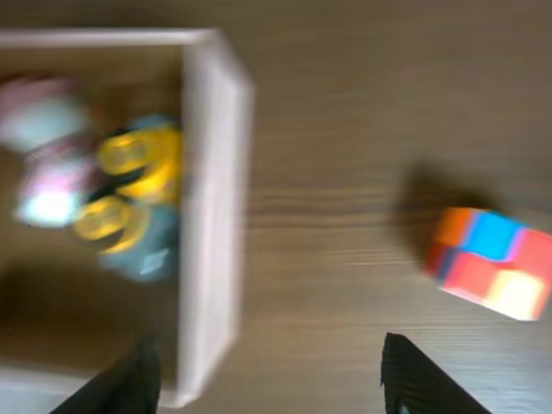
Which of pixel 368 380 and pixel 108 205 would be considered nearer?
pixel 108 205

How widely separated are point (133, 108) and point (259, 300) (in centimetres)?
17.4

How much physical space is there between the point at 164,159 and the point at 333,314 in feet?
0.523

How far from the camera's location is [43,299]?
317 mm

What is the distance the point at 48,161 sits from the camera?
0.873 feet

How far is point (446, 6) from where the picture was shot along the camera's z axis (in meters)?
0.280

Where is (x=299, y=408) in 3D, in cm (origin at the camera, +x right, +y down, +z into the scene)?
(1.7, 14.8, 29.6)

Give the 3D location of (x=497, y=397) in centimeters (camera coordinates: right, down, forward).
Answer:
(15.1, 13.0, 28.1)

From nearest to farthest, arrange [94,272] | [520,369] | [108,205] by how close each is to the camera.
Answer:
[108,205] < [520,369] < [94,272]

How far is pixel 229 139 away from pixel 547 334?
250mm

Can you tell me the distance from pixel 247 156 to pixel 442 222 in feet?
0.473

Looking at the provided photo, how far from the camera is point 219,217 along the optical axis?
0.253 meters

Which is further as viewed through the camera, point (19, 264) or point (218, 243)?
point (19, 264)

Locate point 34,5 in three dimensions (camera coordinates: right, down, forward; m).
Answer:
(-0.193, -0.161, 0.315)

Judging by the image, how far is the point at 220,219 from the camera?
253 millimetres

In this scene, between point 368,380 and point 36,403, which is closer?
point 368,380

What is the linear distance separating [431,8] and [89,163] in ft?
0.837

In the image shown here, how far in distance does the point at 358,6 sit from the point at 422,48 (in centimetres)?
5.3

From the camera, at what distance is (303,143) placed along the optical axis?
0.961 feet

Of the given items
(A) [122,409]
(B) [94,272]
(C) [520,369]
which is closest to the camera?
(A) [122,409]

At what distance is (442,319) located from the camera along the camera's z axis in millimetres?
284

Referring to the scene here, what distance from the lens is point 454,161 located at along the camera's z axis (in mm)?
281

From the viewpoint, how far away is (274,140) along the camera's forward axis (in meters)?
0.295
